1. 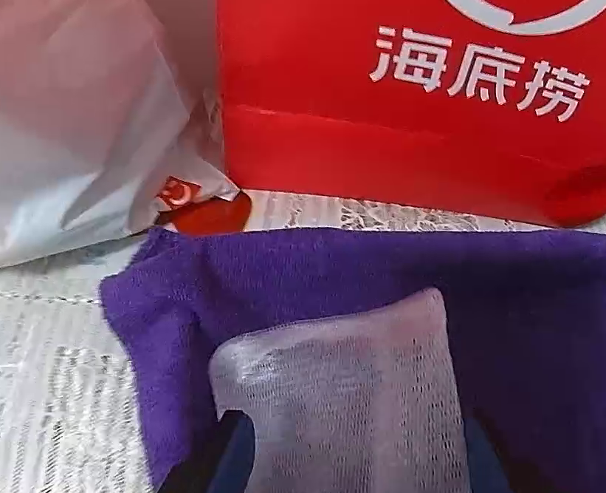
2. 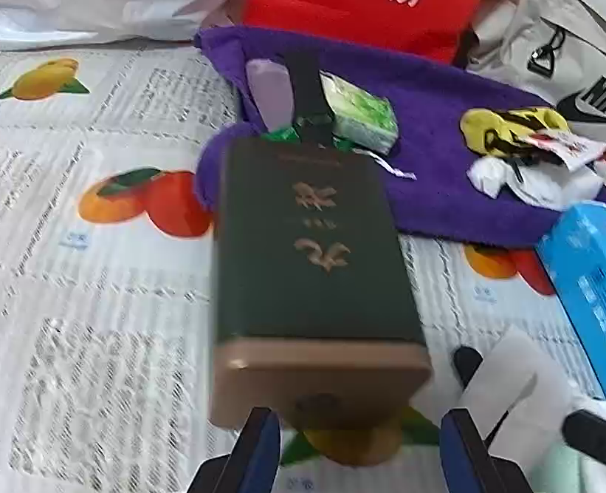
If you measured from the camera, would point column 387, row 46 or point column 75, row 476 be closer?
point column 75, row 476

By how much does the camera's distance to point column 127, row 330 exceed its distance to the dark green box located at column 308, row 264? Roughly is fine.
~3 cm

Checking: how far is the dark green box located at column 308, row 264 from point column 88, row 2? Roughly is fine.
~31 cm

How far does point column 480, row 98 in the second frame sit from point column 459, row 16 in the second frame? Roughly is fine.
~9 cm

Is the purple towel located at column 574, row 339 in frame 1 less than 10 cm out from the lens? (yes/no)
no

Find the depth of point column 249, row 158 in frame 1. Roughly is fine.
~23 cm

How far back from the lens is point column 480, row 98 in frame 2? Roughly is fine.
~43 cm

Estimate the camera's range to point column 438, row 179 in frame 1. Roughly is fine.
~22 cm

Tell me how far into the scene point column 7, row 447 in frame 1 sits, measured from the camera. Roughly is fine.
~15 cm

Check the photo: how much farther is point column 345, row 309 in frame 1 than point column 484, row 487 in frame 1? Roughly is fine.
~9 cm

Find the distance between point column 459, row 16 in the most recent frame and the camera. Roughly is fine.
~41 cm

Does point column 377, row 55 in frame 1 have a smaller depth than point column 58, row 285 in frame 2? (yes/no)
yes

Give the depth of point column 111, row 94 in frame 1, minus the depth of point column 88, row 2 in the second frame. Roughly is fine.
-14 cm

